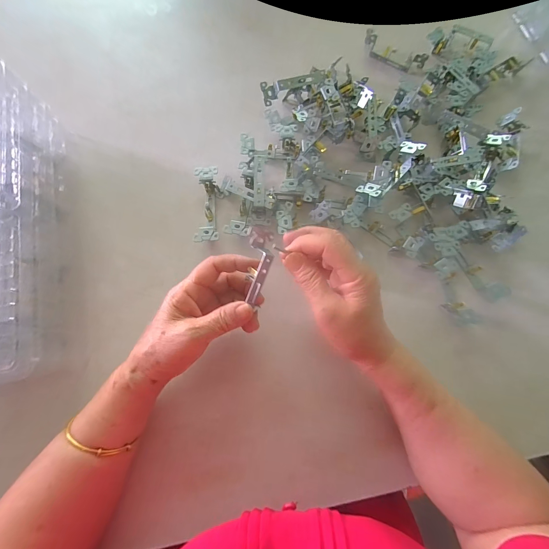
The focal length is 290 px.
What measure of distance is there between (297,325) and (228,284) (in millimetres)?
102

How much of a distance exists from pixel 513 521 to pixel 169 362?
0.34 meters

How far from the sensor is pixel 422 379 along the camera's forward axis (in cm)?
26.9

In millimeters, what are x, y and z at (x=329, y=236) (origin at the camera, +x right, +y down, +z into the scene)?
(50, -35, 260)

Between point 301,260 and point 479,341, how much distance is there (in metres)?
0.27

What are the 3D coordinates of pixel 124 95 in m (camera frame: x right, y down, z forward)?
(-0.234, -0.279, 0.444)

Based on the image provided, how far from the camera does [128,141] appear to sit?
416 mm

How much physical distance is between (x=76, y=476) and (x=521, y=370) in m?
0.50

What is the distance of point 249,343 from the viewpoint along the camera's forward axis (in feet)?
1.15

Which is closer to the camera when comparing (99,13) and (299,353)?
(299,353)

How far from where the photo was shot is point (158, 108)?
43.7 centimetres

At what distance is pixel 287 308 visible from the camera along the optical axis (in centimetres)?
35.5

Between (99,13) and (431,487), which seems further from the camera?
(99,13)

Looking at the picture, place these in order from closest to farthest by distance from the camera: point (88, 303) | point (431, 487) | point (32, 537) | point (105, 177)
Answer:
point (32, 537)
point (431, 487)
point (88, 303)
point (105, 177)

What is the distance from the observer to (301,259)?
0.27 metres

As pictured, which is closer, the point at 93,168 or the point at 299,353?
the point at 299,353

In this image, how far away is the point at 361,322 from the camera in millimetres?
251

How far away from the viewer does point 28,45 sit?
46.2 centimetres

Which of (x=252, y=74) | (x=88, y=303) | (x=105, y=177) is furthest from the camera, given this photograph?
(x=252, y=74)

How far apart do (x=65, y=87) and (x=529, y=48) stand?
757mm

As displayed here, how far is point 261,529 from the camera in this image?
220 mm

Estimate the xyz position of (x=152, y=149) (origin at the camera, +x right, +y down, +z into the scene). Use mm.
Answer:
(-175, -180, 411)

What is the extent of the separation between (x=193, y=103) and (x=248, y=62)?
0.11 metres
